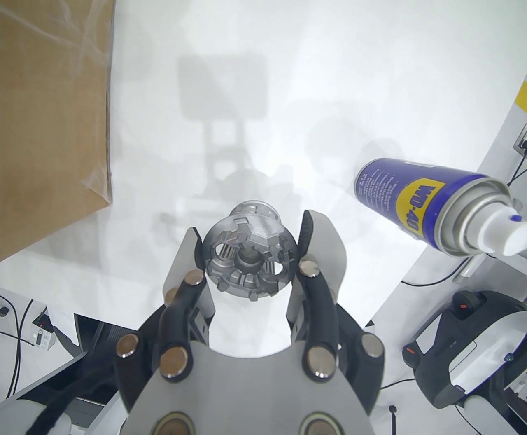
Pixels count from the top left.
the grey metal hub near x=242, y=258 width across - 5.3 cm
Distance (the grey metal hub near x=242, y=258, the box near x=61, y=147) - 13.8 cm
